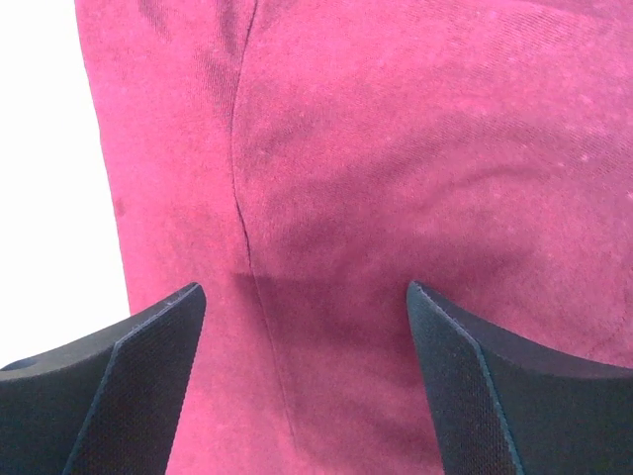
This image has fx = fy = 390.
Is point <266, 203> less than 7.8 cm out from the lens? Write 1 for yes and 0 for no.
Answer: 0
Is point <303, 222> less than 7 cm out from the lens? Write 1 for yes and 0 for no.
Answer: 0
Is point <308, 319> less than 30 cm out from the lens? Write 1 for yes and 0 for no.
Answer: 1
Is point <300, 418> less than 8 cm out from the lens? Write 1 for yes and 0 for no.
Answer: 0
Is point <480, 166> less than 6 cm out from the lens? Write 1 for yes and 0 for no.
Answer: 0
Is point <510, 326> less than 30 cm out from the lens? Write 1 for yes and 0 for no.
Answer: 1
